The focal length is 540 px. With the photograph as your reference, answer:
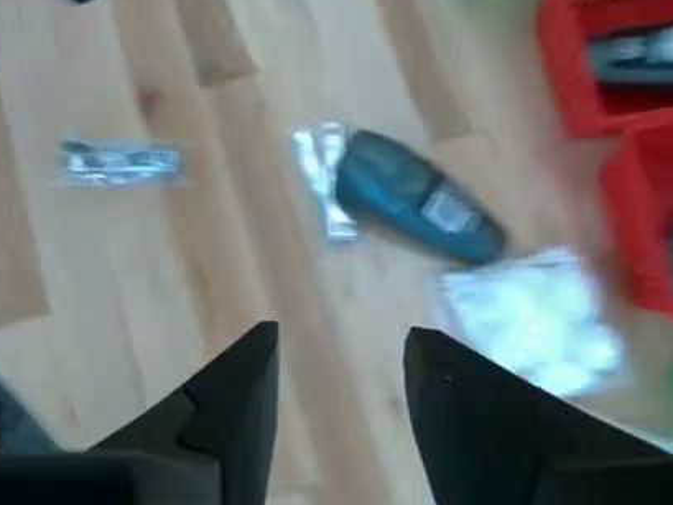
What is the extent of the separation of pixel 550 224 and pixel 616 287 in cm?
5.5

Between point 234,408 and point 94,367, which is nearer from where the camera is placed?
point 234,408

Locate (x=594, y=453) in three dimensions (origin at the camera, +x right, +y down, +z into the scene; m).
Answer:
(0.028, 0.022, 0.060)

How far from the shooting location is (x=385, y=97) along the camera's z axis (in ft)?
1.172

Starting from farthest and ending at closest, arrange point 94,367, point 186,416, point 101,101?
point 101,101 > point 94,367 > point 186,416

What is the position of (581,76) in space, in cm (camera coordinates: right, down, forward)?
(13.7, -9.9, 31.2)

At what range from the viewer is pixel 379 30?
0.365 metres

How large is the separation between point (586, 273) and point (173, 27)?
30.8cm

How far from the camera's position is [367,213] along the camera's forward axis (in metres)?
0.325

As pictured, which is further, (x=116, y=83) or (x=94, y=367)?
(x=116, y=83)

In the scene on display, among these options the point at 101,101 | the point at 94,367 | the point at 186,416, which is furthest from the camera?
the point at 101,101

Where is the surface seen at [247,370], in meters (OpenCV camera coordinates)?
(-0.014, 0.018, 0.080)

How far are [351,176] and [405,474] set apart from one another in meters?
0.177

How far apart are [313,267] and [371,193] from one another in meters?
0.061

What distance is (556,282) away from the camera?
0.319 metres

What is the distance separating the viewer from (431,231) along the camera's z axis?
1.035 feet

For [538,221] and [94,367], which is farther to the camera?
[538,221]

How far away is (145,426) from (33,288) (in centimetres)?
30.8

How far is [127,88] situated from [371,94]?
0.535ft

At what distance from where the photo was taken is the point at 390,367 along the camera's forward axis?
328 millimetres

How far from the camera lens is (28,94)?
34.1cm

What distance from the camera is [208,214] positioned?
336 mm

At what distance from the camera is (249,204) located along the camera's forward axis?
33.9 cm
